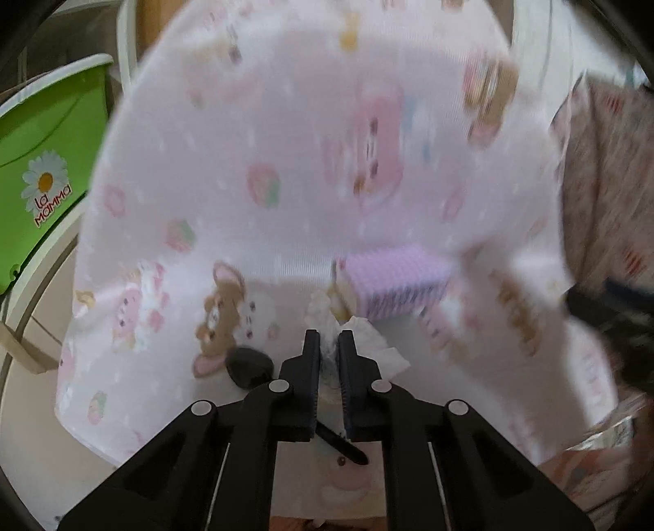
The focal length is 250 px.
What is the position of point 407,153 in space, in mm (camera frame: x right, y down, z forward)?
(56, -81, 151)

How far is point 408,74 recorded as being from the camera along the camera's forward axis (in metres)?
0.112

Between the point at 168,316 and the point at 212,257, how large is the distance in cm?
6.4

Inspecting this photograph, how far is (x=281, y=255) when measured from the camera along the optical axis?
201mm

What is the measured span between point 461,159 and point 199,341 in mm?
237

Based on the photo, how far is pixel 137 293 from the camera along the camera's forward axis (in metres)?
0.186

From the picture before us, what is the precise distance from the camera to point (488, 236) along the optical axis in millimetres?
203

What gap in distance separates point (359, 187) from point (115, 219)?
186 millimetres

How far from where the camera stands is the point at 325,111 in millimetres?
130

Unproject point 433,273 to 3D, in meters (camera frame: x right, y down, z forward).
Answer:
(0.077, 0.001, 0.168)

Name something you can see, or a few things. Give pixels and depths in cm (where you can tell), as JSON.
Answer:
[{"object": "crumpled white tissue", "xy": [370, 341]}, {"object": "purple checked tissue pack", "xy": [397, 286], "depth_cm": 16.0}, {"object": "green lidded bin", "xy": [45, 172]}, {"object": "pink bear-print tablecloth", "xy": [286, 163], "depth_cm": 15.3}, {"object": "black spoon", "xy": [249, 364], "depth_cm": 15.4}]

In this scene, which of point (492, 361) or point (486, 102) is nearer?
point (486, 102)

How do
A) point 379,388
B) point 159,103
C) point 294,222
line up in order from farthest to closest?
point 294,222 > point 159,103 > point 379,388

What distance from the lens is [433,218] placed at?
0.190 m

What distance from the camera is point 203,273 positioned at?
0.197m

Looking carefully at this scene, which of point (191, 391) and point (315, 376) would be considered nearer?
point (315, 376)

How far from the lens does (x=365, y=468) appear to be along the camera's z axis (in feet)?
0.368

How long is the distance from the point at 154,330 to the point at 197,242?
8.3 centimetres
